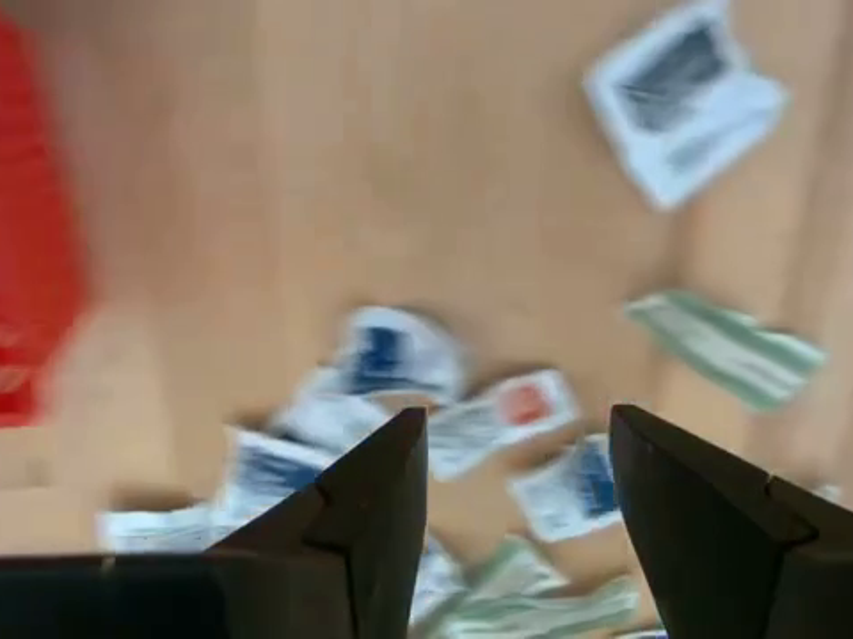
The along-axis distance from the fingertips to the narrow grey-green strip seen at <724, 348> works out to 11 centimeters.
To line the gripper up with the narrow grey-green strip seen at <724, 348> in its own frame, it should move 9 centimeters right and 3 centimeters down.
